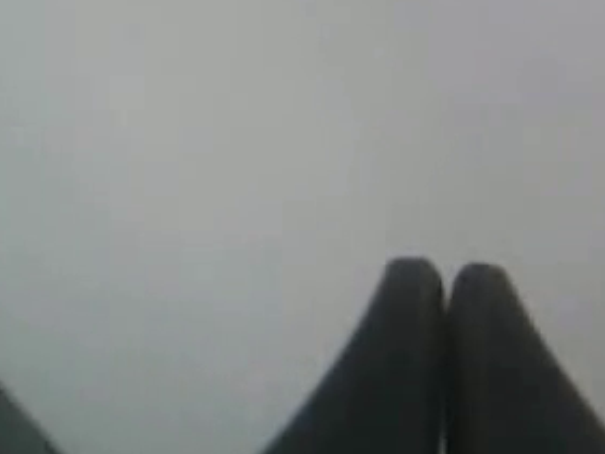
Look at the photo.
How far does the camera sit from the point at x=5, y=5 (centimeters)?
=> 25.4 cm
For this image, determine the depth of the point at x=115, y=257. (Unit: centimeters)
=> 27.1 cm
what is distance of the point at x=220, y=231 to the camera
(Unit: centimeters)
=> 26.9 cm
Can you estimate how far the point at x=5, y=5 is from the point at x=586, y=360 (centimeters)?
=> 16.8 cm
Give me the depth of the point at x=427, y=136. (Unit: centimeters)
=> 26.1 cm
